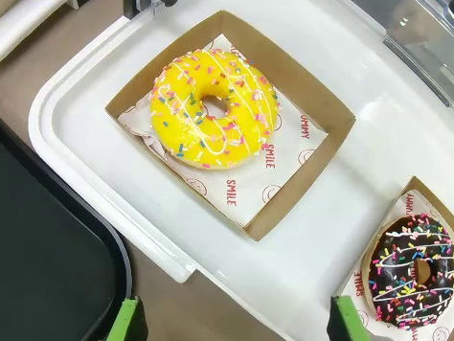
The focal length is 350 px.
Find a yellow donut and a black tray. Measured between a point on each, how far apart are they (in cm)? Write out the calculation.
Yellow donut: pixel (202, 140), depth ~ 23.0 cm
Black tray: pixel (24, 276), depth ~ 23.1 cm
Difference in the image plane ~ 17.1 cm
Depth difference = 23.1 - 23.0 = 0.1 cm
Distance = sqrt(difference in the image plane**2 + depth difference**2) = sqrt(17.1**2 + 0.1**2) = 17.1 cm
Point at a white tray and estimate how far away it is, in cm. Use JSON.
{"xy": [283, 277], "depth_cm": 25.3}
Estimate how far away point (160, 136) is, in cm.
23.3
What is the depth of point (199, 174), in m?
0.254
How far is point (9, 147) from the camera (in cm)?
24.3
